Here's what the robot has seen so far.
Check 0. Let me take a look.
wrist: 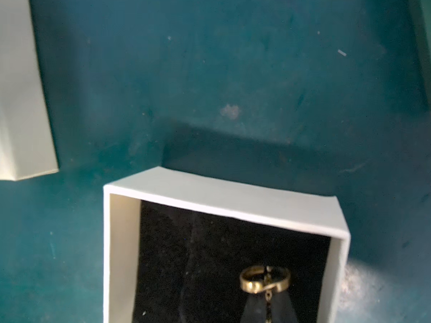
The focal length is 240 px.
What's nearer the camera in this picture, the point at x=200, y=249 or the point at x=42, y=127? The point at x=200, y=249.
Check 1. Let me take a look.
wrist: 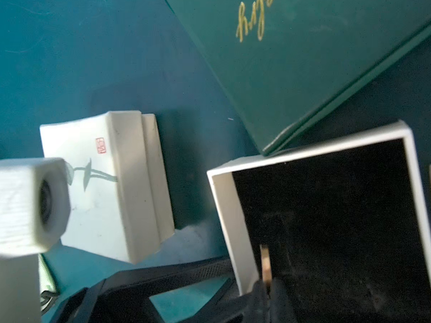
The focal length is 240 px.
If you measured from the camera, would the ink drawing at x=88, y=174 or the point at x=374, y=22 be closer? The point at x=374, y=22.
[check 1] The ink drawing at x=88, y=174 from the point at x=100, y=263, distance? ~13.0 centimeters.
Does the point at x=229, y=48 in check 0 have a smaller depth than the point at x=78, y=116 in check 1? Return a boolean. True
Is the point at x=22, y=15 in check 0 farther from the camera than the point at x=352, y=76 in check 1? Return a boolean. True
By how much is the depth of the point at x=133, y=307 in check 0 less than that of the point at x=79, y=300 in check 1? 3.4 centimeters.
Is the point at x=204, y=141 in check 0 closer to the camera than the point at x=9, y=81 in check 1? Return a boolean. True
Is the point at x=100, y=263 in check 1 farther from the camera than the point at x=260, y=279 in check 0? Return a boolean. True
